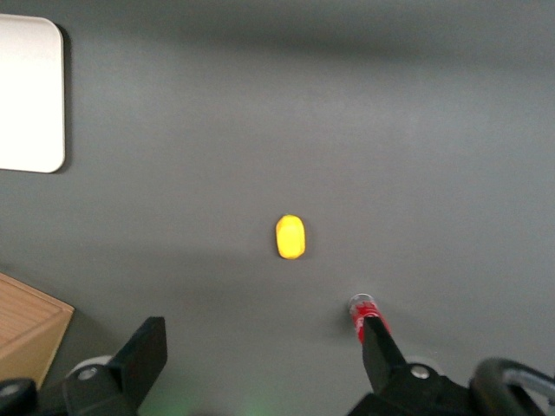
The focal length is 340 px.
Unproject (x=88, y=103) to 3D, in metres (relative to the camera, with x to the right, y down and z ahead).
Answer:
(-0.348, -0.189, 0.597)

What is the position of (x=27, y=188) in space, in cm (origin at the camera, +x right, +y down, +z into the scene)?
(-48.0, -3.7, 62.4)

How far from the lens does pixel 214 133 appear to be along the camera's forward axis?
599 millimetres

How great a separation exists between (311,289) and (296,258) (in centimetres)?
6.9

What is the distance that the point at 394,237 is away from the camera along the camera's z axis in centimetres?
61.9

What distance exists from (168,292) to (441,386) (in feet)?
2.056

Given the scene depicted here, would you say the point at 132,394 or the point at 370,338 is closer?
the point at 132,394

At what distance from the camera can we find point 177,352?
2.187ft

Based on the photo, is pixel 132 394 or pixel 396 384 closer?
pixel 396 384

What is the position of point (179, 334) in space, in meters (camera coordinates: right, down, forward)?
(-0.204, 0.252, 0.661)

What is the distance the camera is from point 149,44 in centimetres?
57.9

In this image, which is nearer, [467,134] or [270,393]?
[467,134]

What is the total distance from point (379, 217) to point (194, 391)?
20.11 inches

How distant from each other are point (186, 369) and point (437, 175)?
615 millimetres

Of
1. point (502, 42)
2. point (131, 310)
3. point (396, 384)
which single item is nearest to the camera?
point (396, 384)

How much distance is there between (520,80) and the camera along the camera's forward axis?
573 millimetres

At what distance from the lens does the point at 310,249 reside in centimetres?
62.6

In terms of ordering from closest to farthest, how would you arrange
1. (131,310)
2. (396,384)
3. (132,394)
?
(396,384) → (132,394) → (131,310)

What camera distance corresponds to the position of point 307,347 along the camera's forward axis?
65.7 centimetres

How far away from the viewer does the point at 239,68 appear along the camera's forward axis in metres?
0.581

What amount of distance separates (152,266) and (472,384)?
623mm

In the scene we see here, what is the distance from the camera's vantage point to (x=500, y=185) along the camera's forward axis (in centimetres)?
60.0

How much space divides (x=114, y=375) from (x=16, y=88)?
70.3 centimetres
